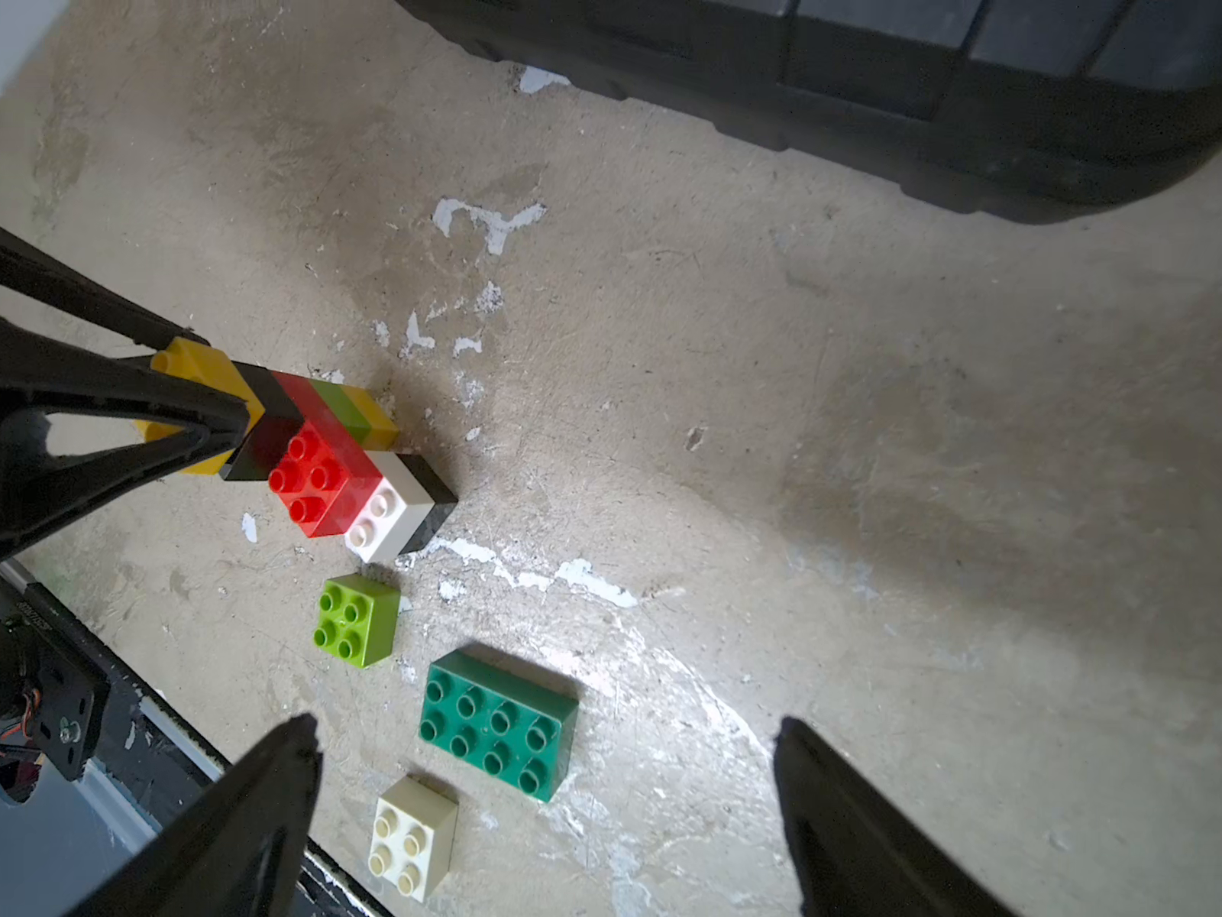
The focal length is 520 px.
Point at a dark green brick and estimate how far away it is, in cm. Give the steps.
Location: (495, 720)
Edge pixels: (425, 693), (569, 754)
Span in pixels = √((569 − 425)² + (754 − 693)²) = 156 px
Real span ≈ 6.4 cm
Distance = focal length × real span ÷ span in pixels = 520 × 6.4 ÷ 156 = 21.3 cm
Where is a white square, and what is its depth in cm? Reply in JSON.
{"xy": [413, 829], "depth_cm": 22.6}
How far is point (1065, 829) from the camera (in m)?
0.153
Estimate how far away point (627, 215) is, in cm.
21.4
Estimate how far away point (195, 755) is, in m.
0.317
